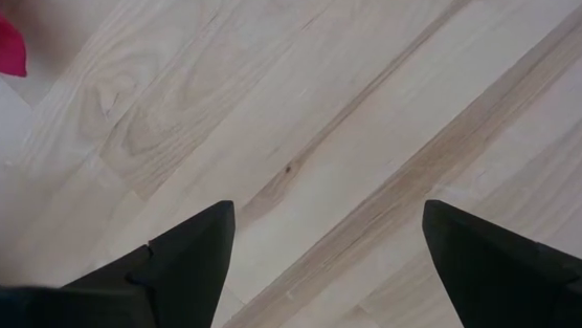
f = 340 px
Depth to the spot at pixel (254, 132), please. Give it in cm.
20.4 centimetres
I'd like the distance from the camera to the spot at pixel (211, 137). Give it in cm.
20.8 centimetres
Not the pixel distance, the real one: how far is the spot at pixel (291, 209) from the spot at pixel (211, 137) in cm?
6.5 centimetres
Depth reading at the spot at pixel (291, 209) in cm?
20.8 centimetres
